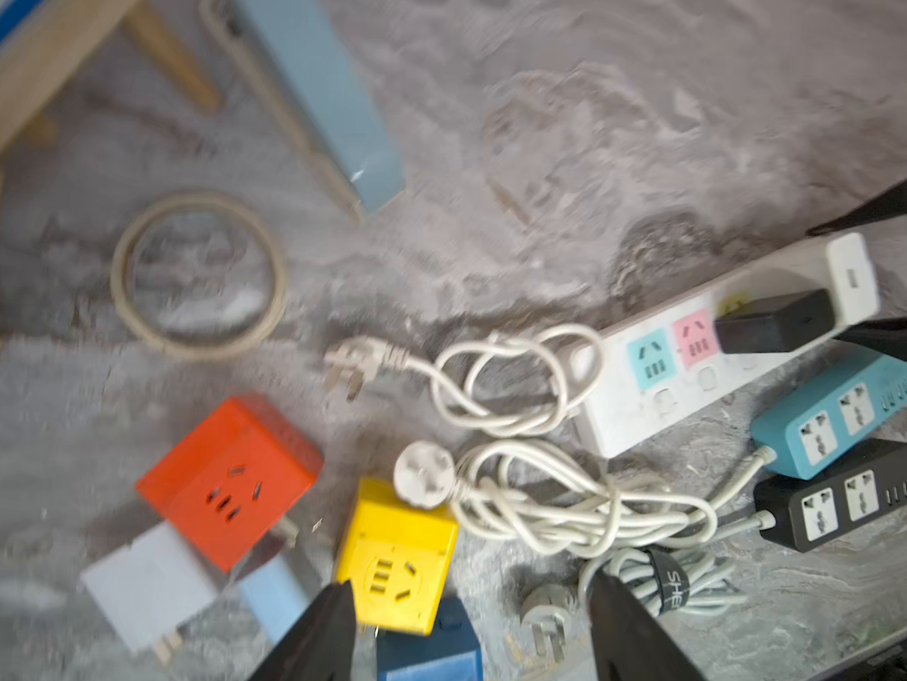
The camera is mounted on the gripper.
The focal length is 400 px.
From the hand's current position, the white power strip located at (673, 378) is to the right.
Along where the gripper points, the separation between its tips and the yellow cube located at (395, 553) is 9 centimeters.
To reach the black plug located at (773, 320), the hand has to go right.
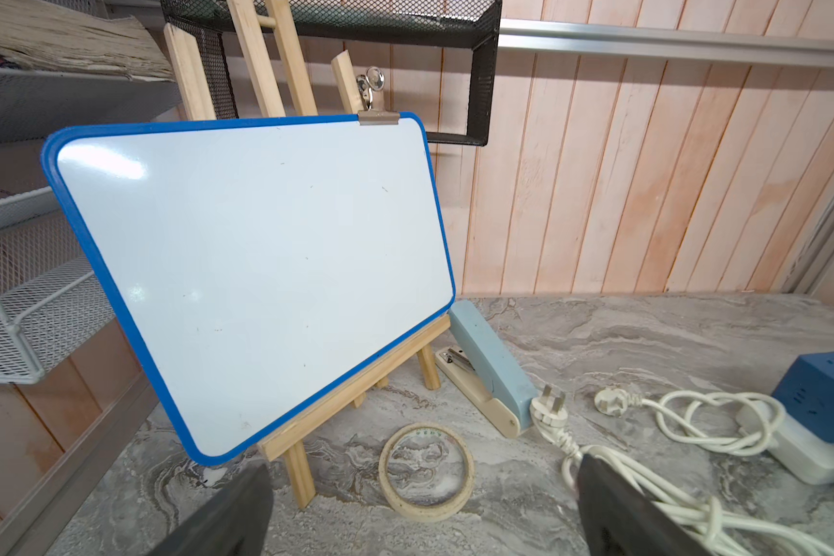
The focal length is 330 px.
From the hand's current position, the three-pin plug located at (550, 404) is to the right.
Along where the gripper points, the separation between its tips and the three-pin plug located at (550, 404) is 18 centimeters.
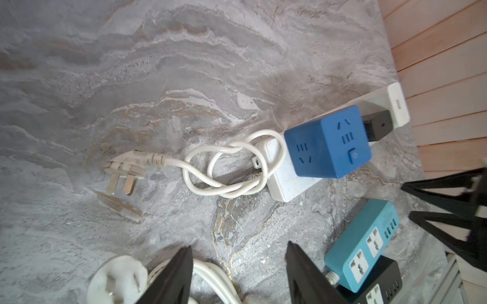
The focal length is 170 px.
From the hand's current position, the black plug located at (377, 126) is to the right.
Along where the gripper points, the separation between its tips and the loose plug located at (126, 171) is 7 centimeters.
